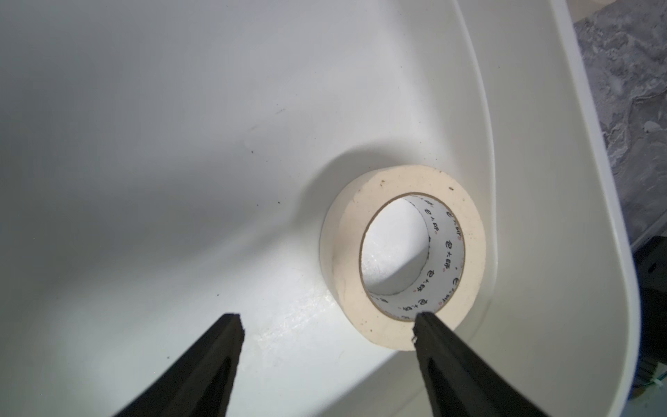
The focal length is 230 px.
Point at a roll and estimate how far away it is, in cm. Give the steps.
Location: (443, 291)
Endpoints: (332, 291), (479, 215)
Apparent size = sqrt((479 - 332)^2 + (291 - 215)^2) = 165 px
Physical size ≈ 11.2 cm
Distance = focal length * physical size / apparent size = 230 * 11.2 / 165 = 15.6 cm
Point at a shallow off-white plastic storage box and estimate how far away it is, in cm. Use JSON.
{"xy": [193, 120], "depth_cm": 15.3}
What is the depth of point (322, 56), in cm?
17.0
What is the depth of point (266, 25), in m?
0.162
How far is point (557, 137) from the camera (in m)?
0.133
